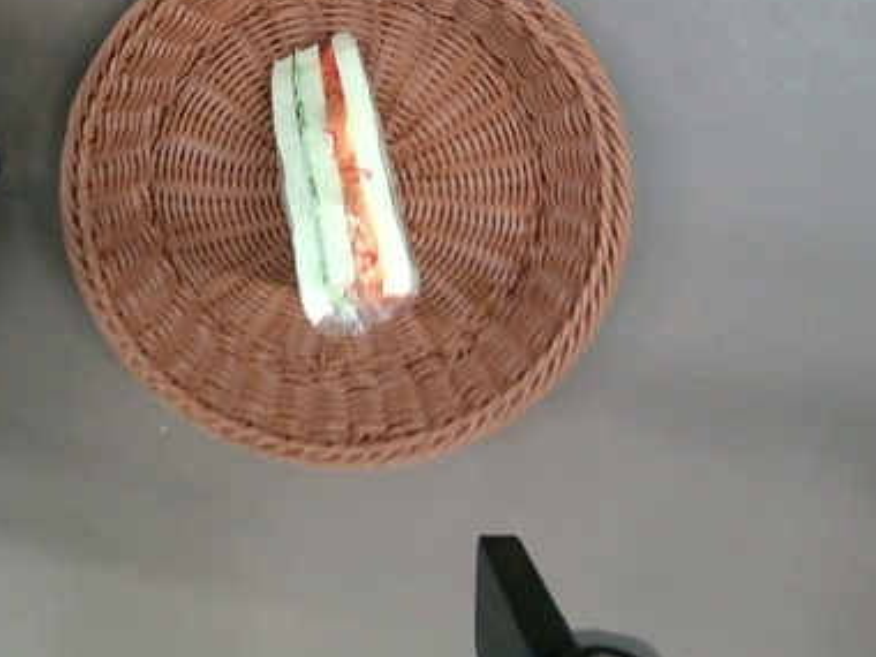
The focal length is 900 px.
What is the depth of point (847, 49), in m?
0.48
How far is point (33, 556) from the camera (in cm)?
57.6
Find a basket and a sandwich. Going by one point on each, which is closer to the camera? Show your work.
Basket: at (160, 208), depth ≈ 50.3 cm
Sandwich: at (342, 208), depth ≈ 41.3 cm
Depths: 41.3 < 50.3
Closer: sandwich
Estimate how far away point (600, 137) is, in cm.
44.2
